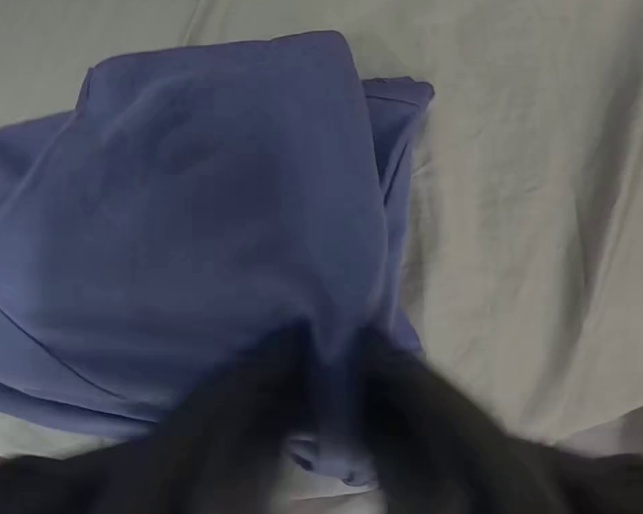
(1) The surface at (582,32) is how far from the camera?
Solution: 18.5 cm
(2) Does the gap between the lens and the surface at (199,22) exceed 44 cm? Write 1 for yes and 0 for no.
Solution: 0
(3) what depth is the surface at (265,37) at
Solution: 20.4 cm
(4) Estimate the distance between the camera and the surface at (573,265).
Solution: 16.4 cm
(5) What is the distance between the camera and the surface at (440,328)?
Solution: 16.8 cm
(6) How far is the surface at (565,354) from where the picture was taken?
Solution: 16.0 cm
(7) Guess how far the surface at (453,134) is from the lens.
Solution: 18.3 cm
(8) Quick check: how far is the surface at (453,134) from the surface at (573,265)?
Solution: 9.1 cm
